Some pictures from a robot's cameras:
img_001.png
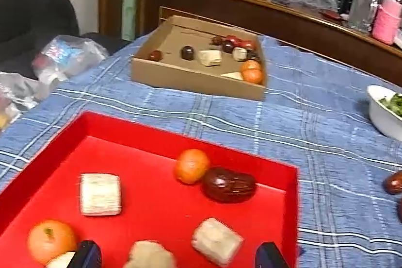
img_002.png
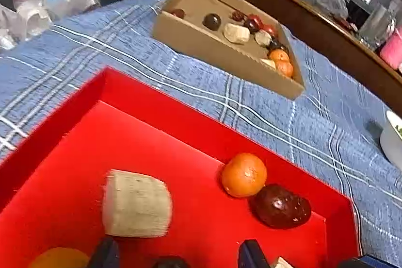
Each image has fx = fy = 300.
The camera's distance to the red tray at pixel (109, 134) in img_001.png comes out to 12 inches.
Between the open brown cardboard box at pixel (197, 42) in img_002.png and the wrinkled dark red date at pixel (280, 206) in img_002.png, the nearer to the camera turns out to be the wrinkled dark red date.
